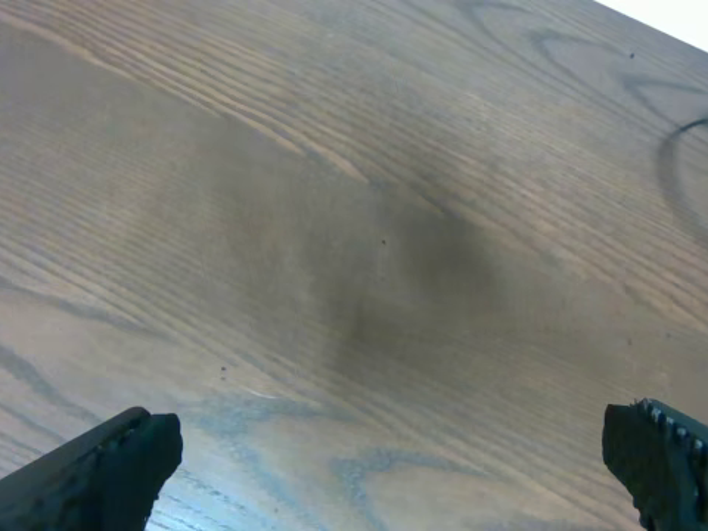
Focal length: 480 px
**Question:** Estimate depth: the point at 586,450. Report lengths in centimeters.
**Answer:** 34.6

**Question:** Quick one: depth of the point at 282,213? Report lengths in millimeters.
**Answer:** 393

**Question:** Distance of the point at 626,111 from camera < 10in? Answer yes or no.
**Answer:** No

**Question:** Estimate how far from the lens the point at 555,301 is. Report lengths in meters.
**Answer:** 0.388

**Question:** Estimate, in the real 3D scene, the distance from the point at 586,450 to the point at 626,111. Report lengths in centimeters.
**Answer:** 34.3

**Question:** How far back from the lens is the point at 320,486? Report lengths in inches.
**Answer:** 12.7

